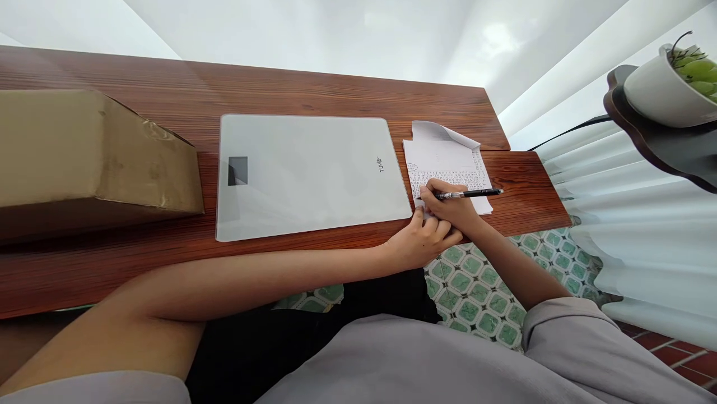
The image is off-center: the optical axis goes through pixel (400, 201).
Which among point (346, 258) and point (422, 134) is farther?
point (422, 134)

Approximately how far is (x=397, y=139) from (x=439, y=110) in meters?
0.158

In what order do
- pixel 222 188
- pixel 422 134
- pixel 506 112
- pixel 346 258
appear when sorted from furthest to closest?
pixel 506 112 → pixel 422 134 → pixel 222 188 → pixel 346 258

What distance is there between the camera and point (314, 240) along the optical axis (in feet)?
0.849

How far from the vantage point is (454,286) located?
2.584 ft

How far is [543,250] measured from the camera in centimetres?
97.3

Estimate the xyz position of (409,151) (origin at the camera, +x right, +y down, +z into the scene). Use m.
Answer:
(0.018, -0.132, 0.349)

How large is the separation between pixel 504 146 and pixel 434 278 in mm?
712

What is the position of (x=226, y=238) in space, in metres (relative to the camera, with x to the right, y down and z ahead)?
(-0.223, 0.061, 0.227)

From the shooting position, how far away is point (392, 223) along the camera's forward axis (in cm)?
29.9

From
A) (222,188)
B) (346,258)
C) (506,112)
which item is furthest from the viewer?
(506,112)

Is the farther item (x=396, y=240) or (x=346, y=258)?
(x=396, y=240)

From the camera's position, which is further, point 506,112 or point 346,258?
point 506,112

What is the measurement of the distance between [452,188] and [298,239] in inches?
9.61

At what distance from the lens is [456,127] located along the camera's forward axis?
1.311ft

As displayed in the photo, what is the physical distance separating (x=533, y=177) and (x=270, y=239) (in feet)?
1.752

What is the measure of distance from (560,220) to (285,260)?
51.9 centimetres

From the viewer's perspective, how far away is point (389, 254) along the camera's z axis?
23.4 centimetres

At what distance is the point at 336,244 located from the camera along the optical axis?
0.263 m

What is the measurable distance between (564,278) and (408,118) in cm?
128.0

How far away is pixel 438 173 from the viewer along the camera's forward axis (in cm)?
34.9

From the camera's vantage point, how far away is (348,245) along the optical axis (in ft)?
0.876

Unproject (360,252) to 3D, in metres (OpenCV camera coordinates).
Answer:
(-0.051, 0.086, 0.227)
